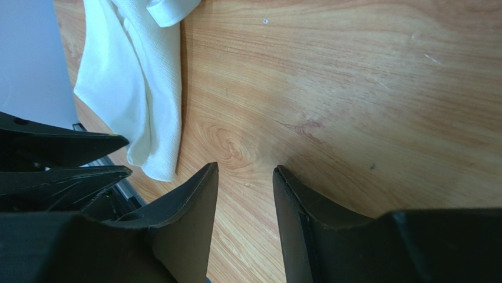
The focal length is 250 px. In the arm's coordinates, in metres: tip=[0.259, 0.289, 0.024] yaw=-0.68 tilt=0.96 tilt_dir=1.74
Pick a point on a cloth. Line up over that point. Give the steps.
Cloth: pixel (128, 85)
Spot straight below the gripper: (265, 162)
Offset right in the image: about -0.189 m
Offset up in the image: about 0.036 m
Image right, in the arm's axes = (cos(yaw), sin(yaw)) = (cos(-0.68), sin(-0.68)) = (0.778, -0.629)
Image up, in the arm's axes = (-sin(yaw), cos(yaw)) = (0.629, 0.778)
Move = offset right * image right + offset up * image up = -0.189 * (0.778, -0.629) + 0.036 * (0.629, 0.778) = (-0.124, 0.147) m
New position = tip + move = (0.259, 0.289) + (-0.124, 0.147) = (0.135, 0.436) m
Distance to move = sqrt((-0.124)^2 + 0.147^2) = 0.192 m
Lined up before moving (within 0.02 m)? 0.192 >= 0.02, so no
